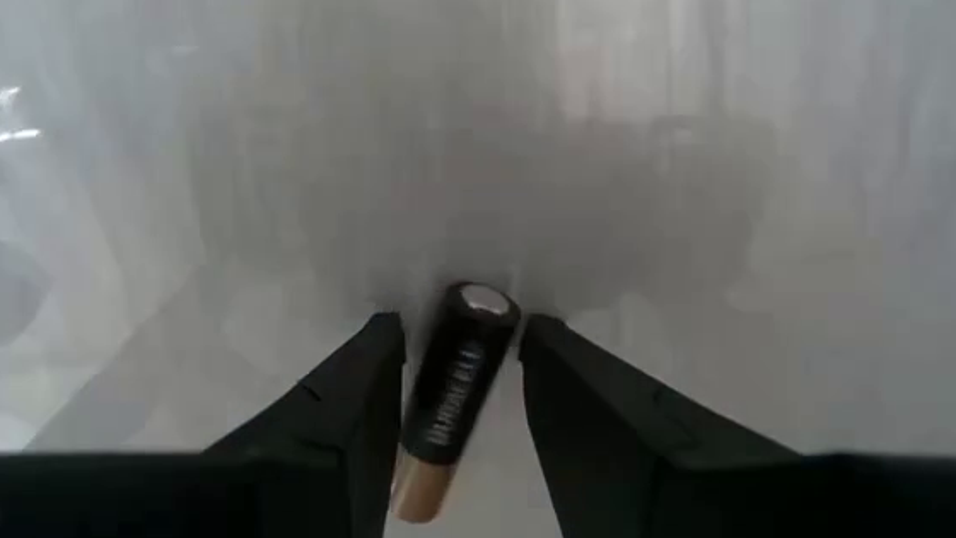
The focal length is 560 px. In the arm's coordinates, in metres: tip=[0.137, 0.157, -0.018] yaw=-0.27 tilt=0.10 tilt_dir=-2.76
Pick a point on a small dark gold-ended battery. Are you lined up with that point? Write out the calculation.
Small dark gold-ended battery: at (449, 393)
Spot straight below the gripper: (469, 338)
Gap right in the image ≈ -0.003 m
Gap up in the image ≈ -0.001 m
Image right, in the arm's axes = (cos(yaw), sin(yaw)) = (cos(-0.27), sin(-0.27)) = (0.964, -0.267)
Image up, in the arm's axes = (-sin(yaw), cos(yaw)) = (0.267, 0.964)
Move = gap right × image right + gap up × image up = -0.003 × (0.964, -0.267) + (-0.001) × (0.267, 0.964) = (-0.003, 0.000) m
Target = tip + move = (0.137, 0.157) + (-0.003, 0.000) = (0.134, 0.157) m
Distance to move = √((-0.003)² + 0.000²) = 0.003 m
Lined up (within 0.02 m)? 0.003 < 0.02, so yes
